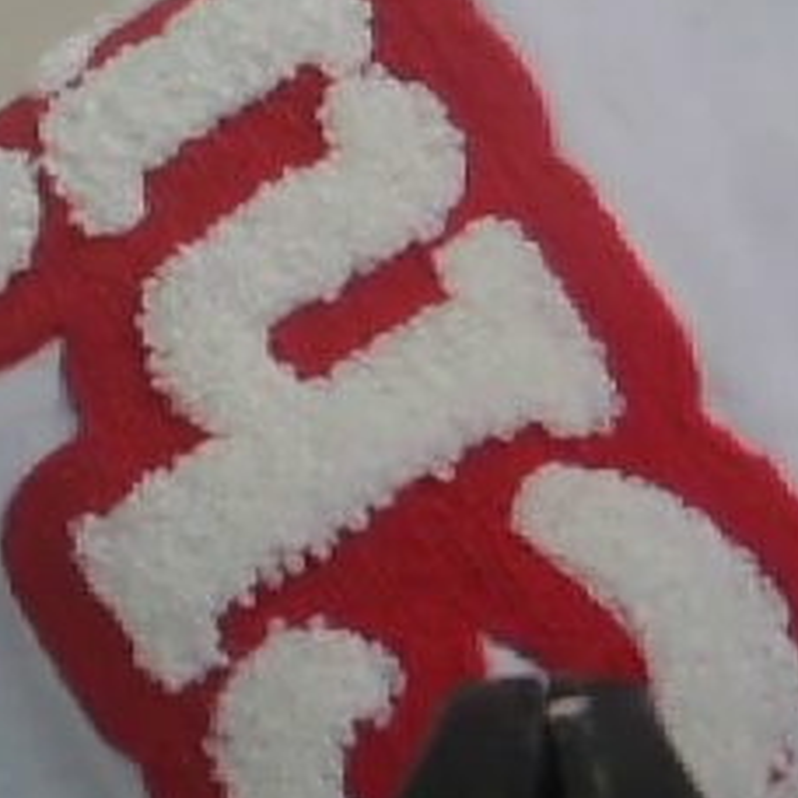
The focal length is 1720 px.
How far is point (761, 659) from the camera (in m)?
0.20
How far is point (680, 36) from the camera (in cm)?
21.9
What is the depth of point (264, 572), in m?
0.20
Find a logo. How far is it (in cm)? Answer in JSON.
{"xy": [397, 446], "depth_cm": 20.1}
